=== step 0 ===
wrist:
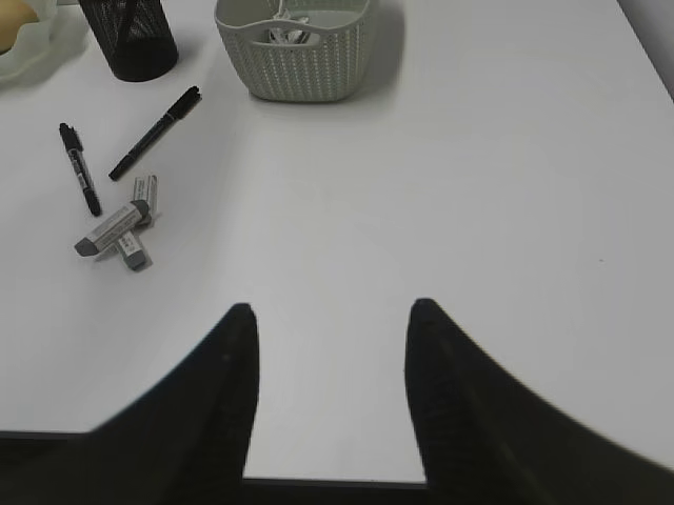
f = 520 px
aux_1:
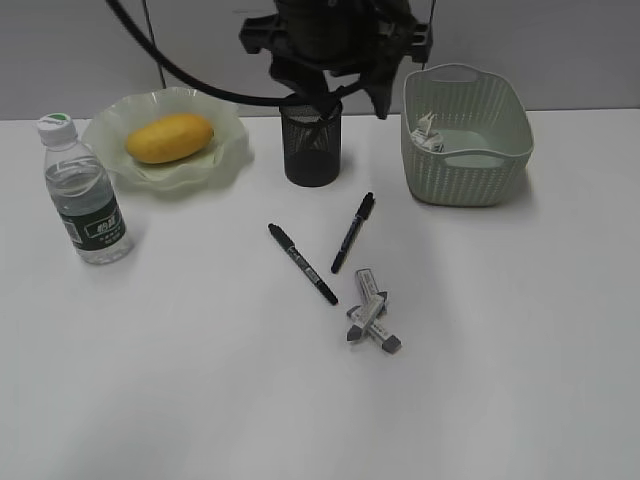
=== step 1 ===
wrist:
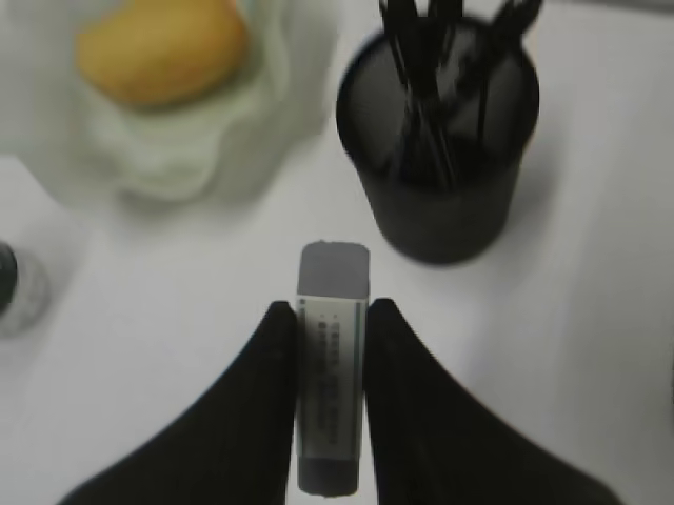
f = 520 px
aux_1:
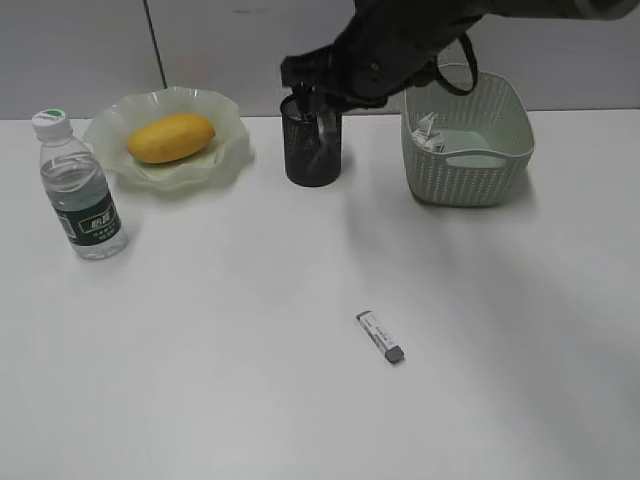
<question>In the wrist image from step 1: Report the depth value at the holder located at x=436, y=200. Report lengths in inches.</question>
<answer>8.5 in</answer>
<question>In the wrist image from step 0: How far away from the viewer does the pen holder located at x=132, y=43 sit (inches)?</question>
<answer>21.8 in</answer>
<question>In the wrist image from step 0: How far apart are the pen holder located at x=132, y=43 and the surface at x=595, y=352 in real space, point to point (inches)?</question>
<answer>20.6 in</answer>
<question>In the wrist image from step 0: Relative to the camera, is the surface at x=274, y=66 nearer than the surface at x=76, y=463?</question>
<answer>No</answer>
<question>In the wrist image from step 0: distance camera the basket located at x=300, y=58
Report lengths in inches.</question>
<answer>18.9 in</answer>
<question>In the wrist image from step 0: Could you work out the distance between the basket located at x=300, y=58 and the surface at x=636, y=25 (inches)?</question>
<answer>15.7 in</answer>
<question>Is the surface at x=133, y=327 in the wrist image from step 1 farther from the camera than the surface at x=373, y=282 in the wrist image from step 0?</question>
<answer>No</answer>
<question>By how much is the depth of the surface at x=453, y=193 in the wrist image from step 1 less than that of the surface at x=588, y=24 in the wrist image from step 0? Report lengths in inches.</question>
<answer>14.6 in</answer>
